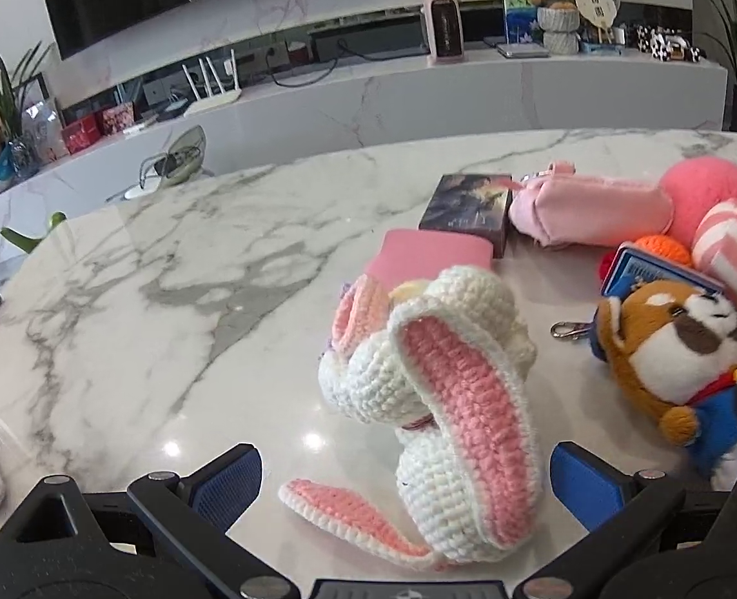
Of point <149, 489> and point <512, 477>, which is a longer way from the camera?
Point <512, 477> is deeper.
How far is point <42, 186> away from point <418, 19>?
Roughly 1577 mm.
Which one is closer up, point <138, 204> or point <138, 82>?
Should be point <138, 204>.
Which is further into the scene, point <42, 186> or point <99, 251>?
Looks like point <42, 186>.
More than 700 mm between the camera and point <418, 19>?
Yes
